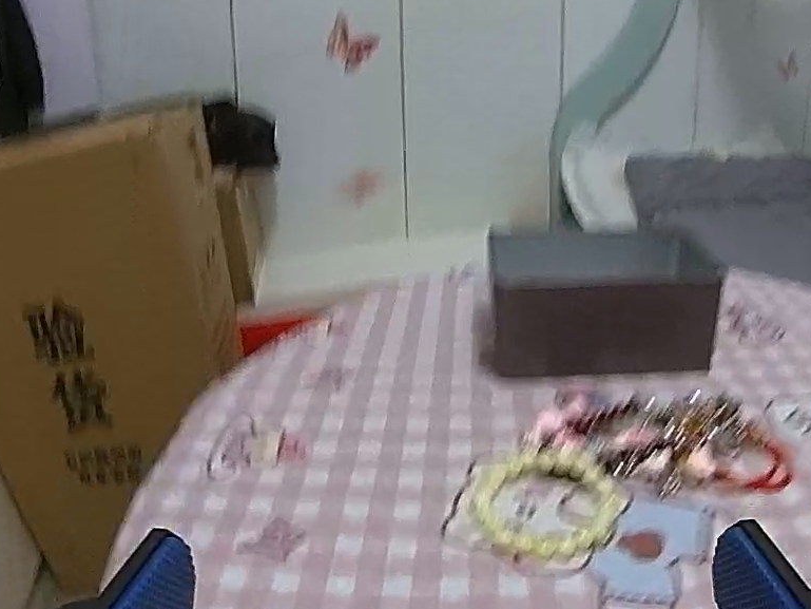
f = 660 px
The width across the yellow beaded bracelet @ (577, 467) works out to 73mm.
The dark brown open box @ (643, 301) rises 65mm from the table.
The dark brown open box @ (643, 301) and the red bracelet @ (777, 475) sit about 129mm from each other.
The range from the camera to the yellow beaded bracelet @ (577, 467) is 321mm.
